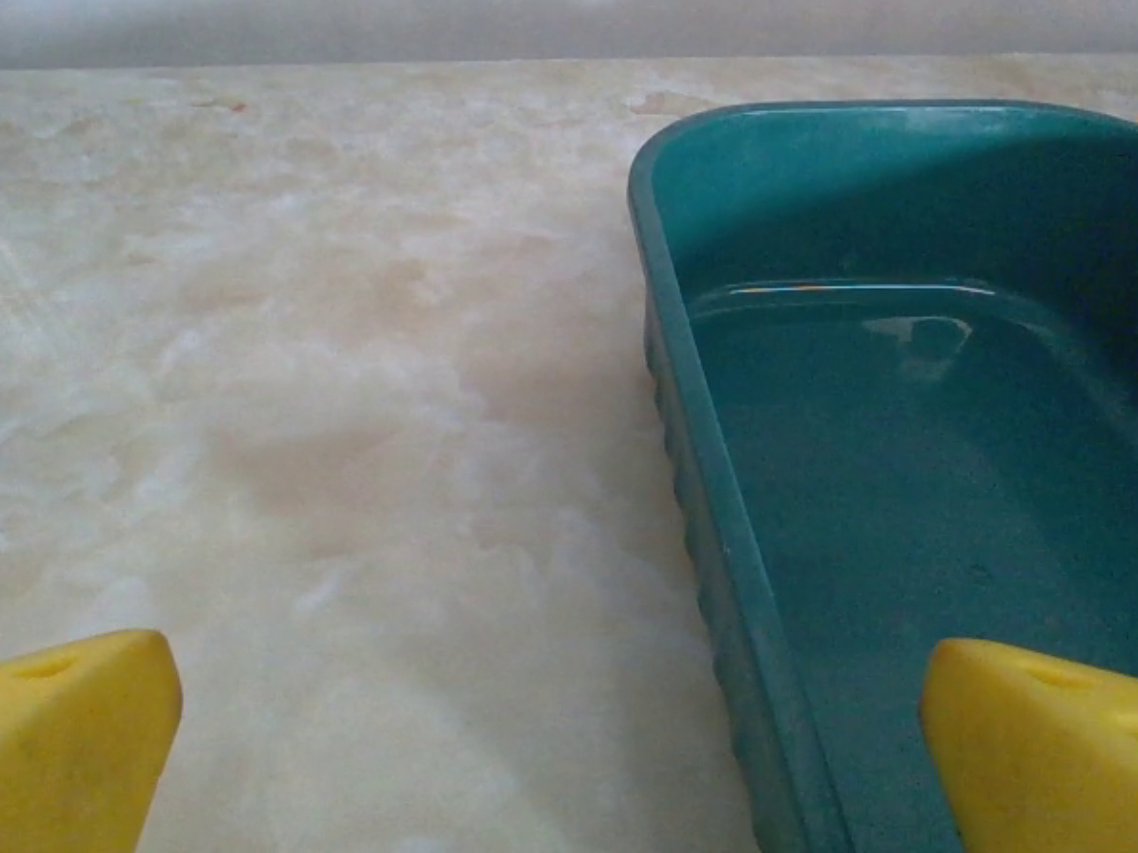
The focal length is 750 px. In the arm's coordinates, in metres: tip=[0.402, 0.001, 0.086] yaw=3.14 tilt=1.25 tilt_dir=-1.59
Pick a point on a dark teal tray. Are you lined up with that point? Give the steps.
Dark teal tray: at (906, 329)
Going straight down, the gripper lands at: (533, 847)
Offset right in the picture ≈ 0.120 m
Offset up in the picture ≈ 0.149 m
Picture right, in the arm's axes = (cos(yaw), sin(yaw)) = (cos(3.14), sin(3.14)) = (-1.000, 0.002)
Picture up, in the arm's axes = (-sin(yaw), cos(yaw)) = (-0.002, -1.000)
Move = offset right × picture right + offset up × picture up = 0.120 × (-1.000, 0.002) + 0.149 × (-0.002, -1.000) = (-0.120, -0.149) m
Goal = tip + move = (0.402, 0.001) + (-0.120, -0.149) = (0.282, -0.148) m
Length of the move = √((-0.120)² + (-0.149)²) = 0.191 m
Lined up (within 0.02 m)? 0.191 ≥ 0.02, so no
